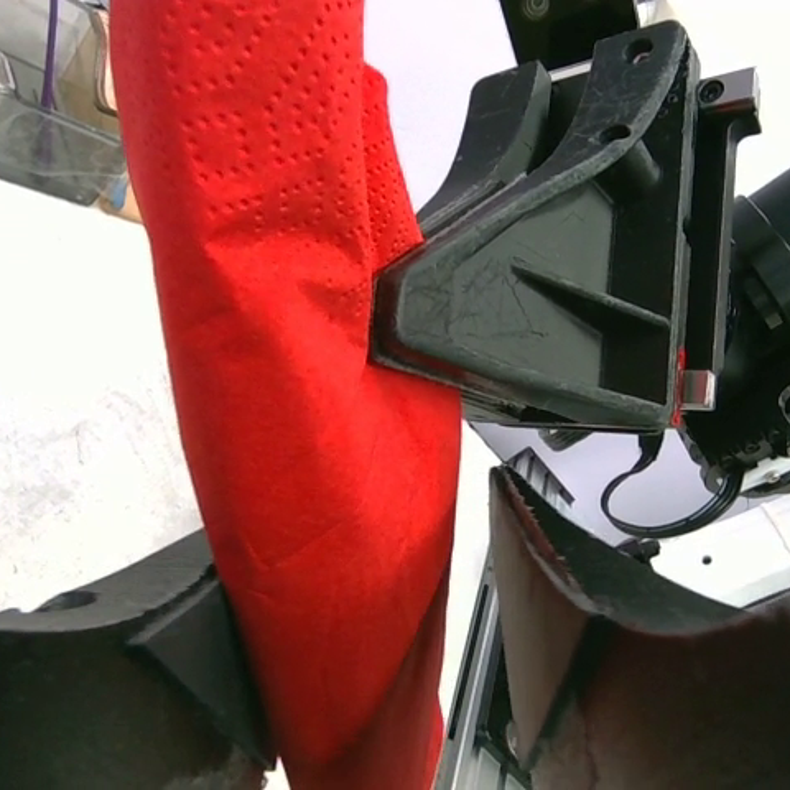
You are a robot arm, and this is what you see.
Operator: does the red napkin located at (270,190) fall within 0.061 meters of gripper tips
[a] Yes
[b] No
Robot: b
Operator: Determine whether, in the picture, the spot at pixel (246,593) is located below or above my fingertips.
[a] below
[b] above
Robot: a
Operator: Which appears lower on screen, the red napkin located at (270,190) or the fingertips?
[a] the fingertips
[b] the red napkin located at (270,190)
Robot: a
